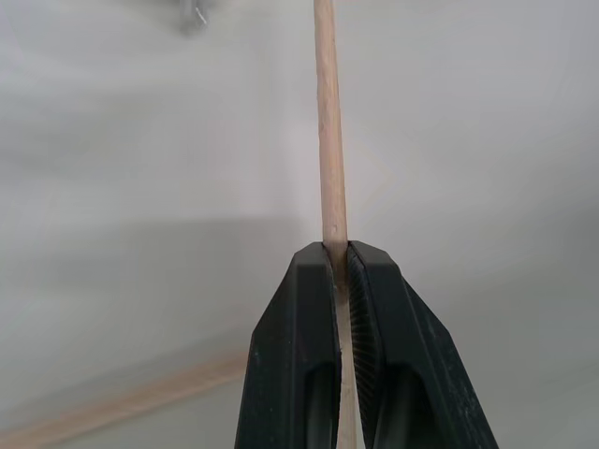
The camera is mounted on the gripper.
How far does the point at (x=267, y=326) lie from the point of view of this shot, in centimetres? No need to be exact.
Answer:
~7 centimetres
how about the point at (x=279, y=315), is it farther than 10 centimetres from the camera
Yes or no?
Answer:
No
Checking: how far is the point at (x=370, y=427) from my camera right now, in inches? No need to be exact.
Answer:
~3 inches
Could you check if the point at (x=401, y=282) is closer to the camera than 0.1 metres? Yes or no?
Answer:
Yes
